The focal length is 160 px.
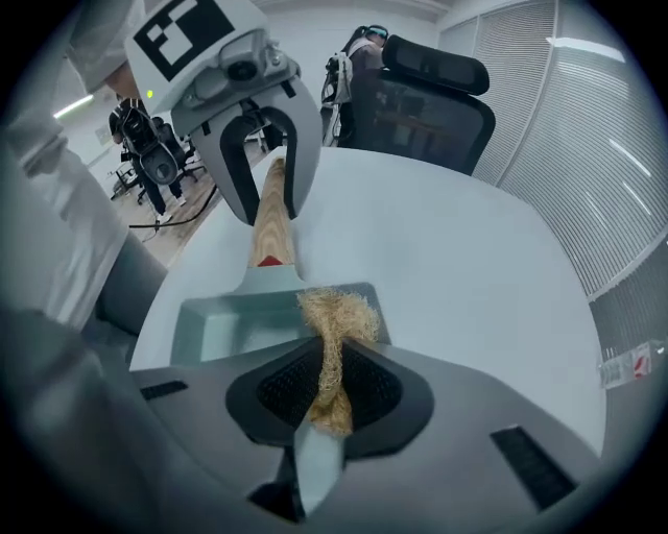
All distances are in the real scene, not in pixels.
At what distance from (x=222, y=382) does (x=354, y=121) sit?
1.968 feet

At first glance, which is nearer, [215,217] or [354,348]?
[354,348]

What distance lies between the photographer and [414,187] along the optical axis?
27.3cm

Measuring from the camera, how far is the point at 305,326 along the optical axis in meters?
0.121

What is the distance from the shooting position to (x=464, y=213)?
0.240 metres

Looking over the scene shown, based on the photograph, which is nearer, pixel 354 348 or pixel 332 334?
pixel 354 348

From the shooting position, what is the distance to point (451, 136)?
351 mm

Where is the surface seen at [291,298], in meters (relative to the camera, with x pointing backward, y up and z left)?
(-0.121, -0.027, 0.036)

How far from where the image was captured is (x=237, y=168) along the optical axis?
0.365ft

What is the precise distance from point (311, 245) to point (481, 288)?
0.701 feet

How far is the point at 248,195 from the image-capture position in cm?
12.5

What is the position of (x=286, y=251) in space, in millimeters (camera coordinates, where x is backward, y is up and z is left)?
(-118, 10, 39)

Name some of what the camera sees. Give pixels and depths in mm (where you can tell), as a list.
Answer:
- black office chair (428, 98)
- pan (225, 323): 116 mm

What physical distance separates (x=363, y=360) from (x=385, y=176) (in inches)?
12.64

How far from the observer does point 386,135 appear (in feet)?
1.304

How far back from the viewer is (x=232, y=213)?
20.3 centimetres

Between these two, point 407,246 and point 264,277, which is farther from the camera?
point 407,246

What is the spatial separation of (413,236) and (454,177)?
324 mm
